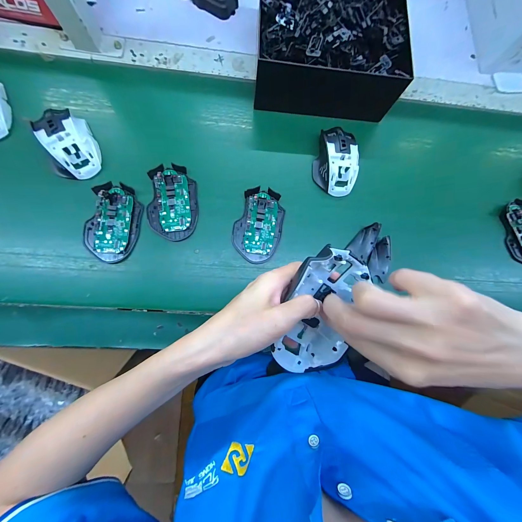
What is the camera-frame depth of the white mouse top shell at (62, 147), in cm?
35.7
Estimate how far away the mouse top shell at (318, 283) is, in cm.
22.2
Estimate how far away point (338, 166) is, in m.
0.378
